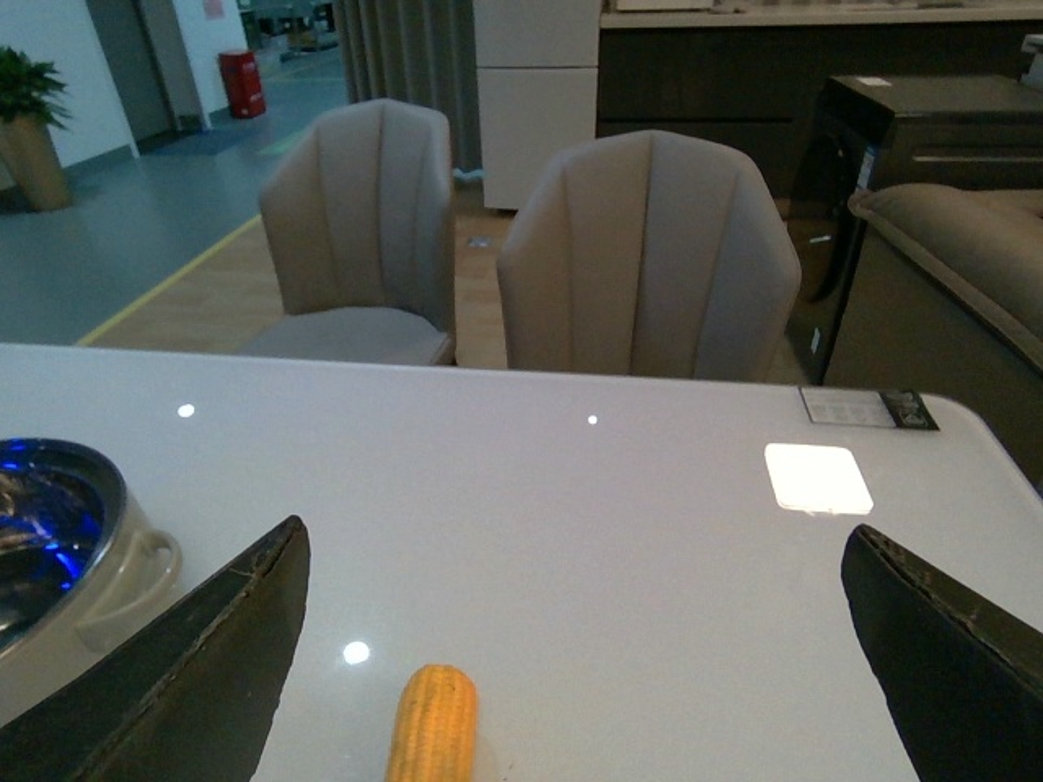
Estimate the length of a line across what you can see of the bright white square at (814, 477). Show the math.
True span ≈ 9.1 cm
Opposite edges: (772, 476), (863, 480)
Apparent span = √((863 − 772)² + (480 − 476)²) = 91 px
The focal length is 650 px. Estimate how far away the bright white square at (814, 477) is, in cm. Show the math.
Distance = focal length × true span ÷ apparent span = 650 × 9.1 ÷ 91 = 65.0 cm
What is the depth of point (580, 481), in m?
0.66
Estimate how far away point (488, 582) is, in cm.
54.0
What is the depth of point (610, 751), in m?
0.41
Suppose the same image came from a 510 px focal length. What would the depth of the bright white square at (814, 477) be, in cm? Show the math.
Distance = focal length × true span ÷ apparent span = 510 × 9.1 ÷ 91 = 51.0 cm
